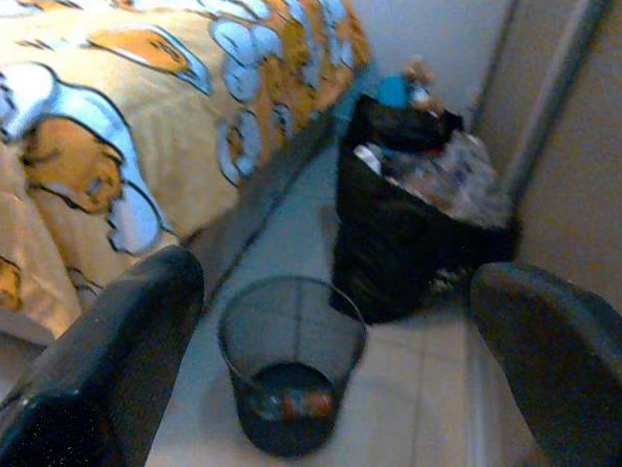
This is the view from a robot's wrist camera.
So how far away from us is the spot at column 50, row 182 in this picture? Use mm. Use a full sentence. Answer: From the lens, the spot at column 50, row 182 is about 555 mm away.
Compute the norm of the vector from the spot at column 207, row 72 to the spot at column 142, row 172. Use mm. Use a full sentence. Answer: The segment joining the spot at column 207, row 72 and the spot at column 142, row 172 has a length of 259 mm.
Which of these is closer to the viewer: the spot at column 113, row 292 or the spot at column 434, row 293? Use a full sentence. Answer: Of the spot at column 113, row 292 and the spot at column 434, row 293, the one in front from the camera's view is the spot at column 113, row 292.
Who is nearer to the camera, the spot at column 207, row 72 or the spot at column 142, row 172? Use a full sentence. Answer: Between the spot at column 207, row 72 and the spot at column 142, row 172, the one closer to the camera is the spot at column 142, row 172.
Give me the depth of the spot at column 483, row 204. Use mm. Use a full sentence. Answer: Seen from the camera, the spot at column 483, row 204 lies at a depth of 915 mm.
The spot at column 414, row 381 is how far from the camera? Use mm. Use a full sentence. Answer: The spot at column 414, row 381 has a depth from the camera of 948 mm.
